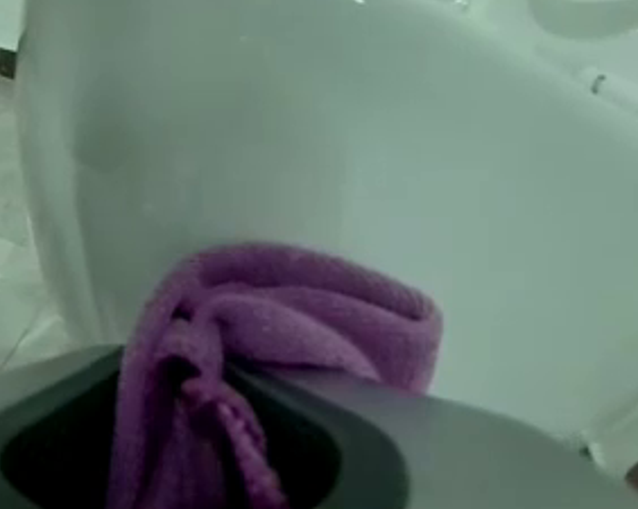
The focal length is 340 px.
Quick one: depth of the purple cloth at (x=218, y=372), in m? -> 0.092 metres
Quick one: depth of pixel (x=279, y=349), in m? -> 0.102 metres
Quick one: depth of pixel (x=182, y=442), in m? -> 0.086 metres
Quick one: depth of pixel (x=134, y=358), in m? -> 0.080 metres
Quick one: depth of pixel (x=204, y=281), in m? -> 0.099 metres
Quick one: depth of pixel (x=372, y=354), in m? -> 0.120 metres
